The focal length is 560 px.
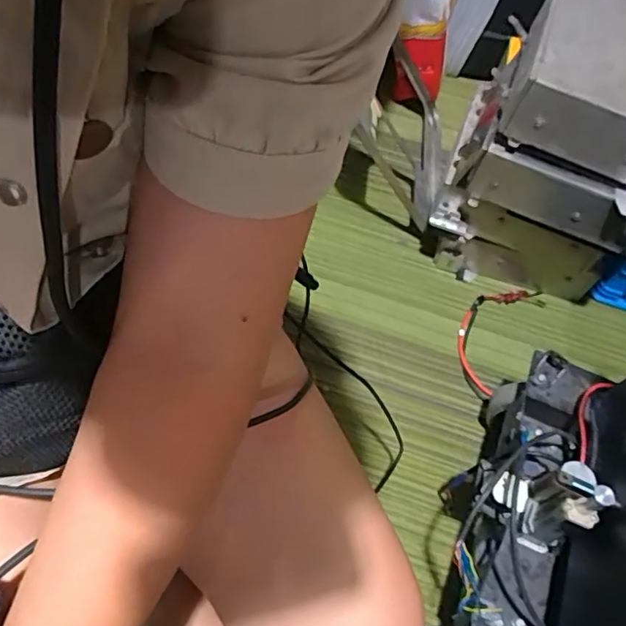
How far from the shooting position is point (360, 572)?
1.183 feet

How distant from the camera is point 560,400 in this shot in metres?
0.729

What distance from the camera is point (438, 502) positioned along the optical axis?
81.1 centimetres

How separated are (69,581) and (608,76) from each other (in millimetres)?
809

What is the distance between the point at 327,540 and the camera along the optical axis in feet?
1.205

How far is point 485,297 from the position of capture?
3.384 ft

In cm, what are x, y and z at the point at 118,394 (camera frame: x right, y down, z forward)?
(-8.8, 3.7, 24.6)

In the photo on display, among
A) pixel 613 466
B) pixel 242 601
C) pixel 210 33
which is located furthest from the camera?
pixel 613 466

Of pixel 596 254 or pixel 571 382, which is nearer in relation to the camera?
pixel 571 382

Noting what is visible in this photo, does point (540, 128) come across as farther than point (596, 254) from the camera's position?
No

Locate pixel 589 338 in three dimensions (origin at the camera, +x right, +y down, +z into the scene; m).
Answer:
(0.478, 0.045, 0.997)

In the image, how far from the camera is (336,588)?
357mm

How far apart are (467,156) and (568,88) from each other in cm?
17.1

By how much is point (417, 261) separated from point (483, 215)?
0.186 metres

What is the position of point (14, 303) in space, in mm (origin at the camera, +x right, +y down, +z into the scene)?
(-116, -4, 210)

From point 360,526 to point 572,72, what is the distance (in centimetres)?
63.5

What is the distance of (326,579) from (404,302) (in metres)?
0.710

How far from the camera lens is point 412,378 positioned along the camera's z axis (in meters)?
0.930

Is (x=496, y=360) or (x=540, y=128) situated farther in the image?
(x=496, y=360)

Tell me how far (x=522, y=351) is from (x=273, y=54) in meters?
0.881

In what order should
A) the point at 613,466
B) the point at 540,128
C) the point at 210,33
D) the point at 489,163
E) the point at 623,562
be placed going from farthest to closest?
the point at 489,163 > the point at 540,128 > the point at 613,466 > the point at 623,562 > the point at 210,33

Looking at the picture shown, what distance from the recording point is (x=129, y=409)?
0.240m

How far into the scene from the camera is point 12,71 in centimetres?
13.9
